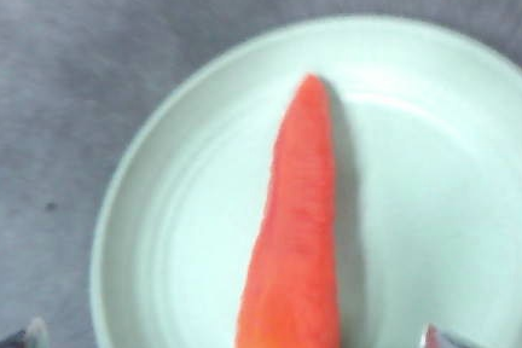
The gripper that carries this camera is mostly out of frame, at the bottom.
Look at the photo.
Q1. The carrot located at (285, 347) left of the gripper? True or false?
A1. false

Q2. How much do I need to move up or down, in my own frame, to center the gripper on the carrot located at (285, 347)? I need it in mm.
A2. down: 33 mm

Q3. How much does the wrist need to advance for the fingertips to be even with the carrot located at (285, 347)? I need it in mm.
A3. approximately 48 mm

